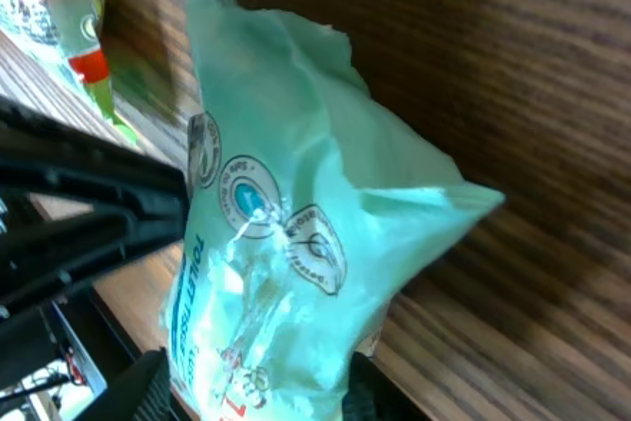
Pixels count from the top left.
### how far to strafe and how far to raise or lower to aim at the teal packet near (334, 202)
Right 1.3 cm; up 4.1 cm

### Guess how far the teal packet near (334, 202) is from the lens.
7.2 cm

